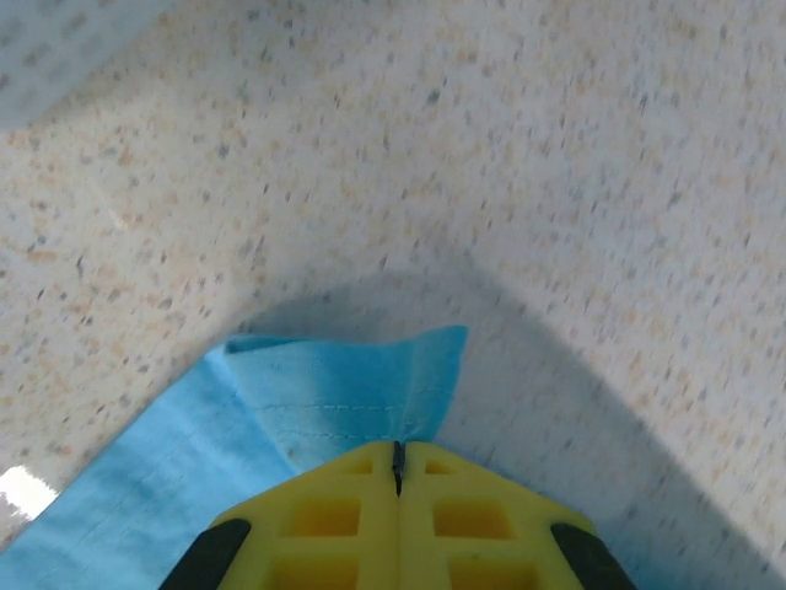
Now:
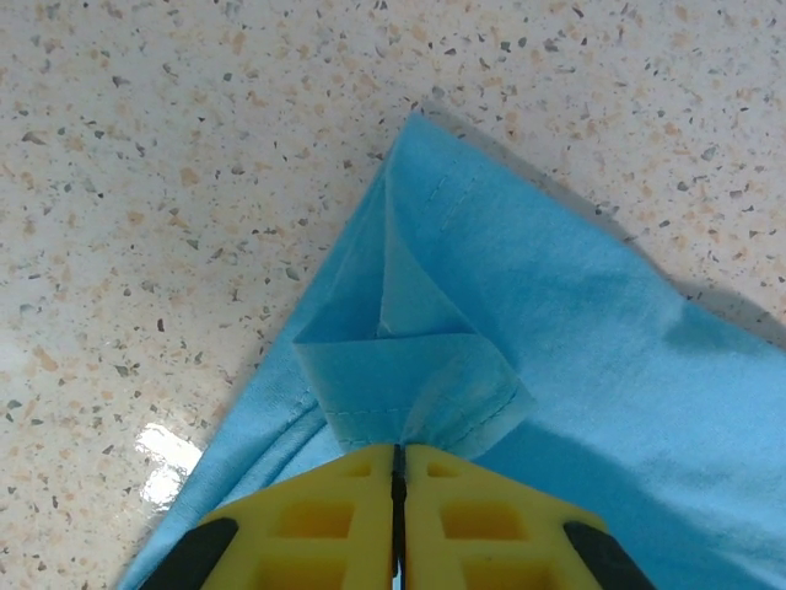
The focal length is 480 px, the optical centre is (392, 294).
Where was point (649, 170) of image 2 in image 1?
hidden
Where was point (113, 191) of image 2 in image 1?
out of view
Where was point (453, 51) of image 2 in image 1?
[147, 367]
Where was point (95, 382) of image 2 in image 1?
out of view
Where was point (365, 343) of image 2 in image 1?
moved
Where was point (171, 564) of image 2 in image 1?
on the gripper
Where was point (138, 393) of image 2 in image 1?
out of view
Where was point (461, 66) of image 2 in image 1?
[151, 381]
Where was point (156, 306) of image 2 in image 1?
out of view
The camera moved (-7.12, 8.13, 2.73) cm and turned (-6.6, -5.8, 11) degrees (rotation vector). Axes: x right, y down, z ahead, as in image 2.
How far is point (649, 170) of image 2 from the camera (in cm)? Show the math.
Match in image 1: hidden, so can't triangulate
Estimated depth ≈ 13.2 cm
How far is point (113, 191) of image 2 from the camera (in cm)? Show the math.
Match in image 1: out of view, so can't triangulate
Estimated depth ≈ 12.2 cm
